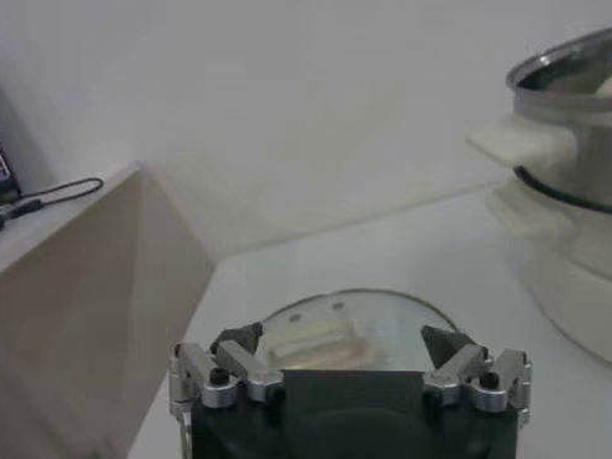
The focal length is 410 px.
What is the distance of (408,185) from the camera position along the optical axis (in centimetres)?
64.8

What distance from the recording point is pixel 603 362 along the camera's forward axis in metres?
0.317

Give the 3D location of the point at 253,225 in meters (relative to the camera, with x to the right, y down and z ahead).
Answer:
(-0.087, -0.007, 0.696)

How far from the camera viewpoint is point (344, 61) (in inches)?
22.67

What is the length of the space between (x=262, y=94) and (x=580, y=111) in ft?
1.478

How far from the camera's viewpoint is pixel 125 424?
36.76 inches

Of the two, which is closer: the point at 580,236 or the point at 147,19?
the point at 580,236

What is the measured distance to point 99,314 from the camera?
0.798m

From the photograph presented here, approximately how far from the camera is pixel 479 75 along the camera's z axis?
0.569m

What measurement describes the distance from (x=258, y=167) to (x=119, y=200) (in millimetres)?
241

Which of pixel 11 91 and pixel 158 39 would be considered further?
pixel 11 91

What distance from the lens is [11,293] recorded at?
2.585 ft

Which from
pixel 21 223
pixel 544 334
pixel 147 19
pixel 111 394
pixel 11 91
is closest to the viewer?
pixel 544 334

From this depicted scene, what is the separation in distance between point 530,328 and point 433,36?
0.401 metres

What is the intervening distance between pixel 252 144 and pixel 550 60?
0.411 m

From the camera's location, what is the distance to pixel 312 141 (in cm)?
62.9

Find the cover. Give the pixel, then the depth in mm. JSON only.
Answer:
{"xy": [338, 334], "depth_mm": 372}

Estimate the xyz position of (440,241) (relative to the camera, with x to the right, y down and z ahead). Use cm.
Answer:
(18.3, 1.6, 54.6)
